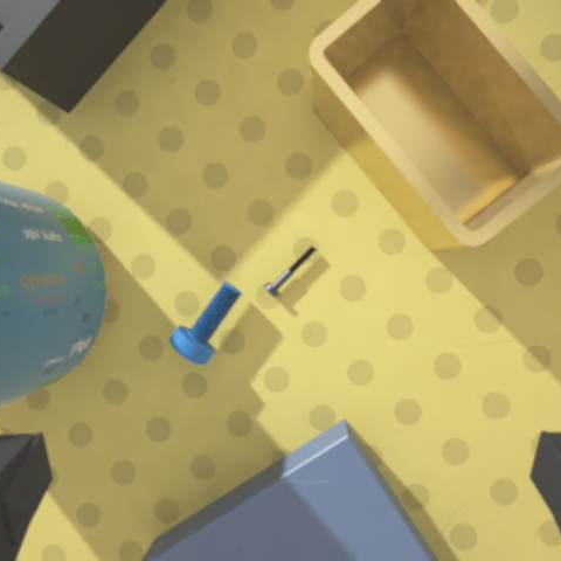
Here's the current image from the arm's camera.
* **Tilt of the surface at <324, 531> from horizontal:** 0 degrees
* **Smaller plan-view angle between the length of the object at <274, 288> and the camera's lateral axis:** 45 degrees
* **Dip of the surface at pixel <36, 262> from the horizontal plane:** 90 degrees
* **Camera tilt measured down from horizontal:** 86 degrees
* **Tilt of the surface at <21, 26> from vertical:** 90 degrees
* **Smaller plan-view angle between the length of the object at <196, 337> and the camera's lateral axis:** 54 degrees
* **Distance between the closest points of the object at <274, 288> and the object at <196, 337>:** 8 millimeters
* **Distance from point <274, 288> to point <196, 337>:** 31 millimeters
